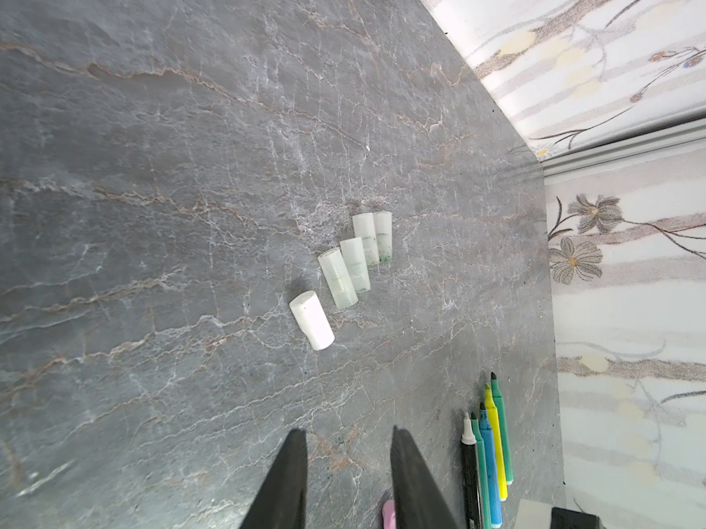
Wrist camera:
<question>Of the thick pens located at (489, 454) and pixel (552, 430), which is a longer way from the camera?</question>
<answer>pixel (552, 430)</answer>
<question>i need the depth for pixel (13, 419)
(Unit: centimetres) Digits only.</question>
<answer>11.1</answer>
<question>What's the camera depth reading for pixel (98, 101) (centimetres)? Digits only.</question>
<answer>13.4</answer>
<question>pixel (124, 36) or pixel (358, 500) nearer to camera</question>
<answer>pixel (124, 36)</answer>
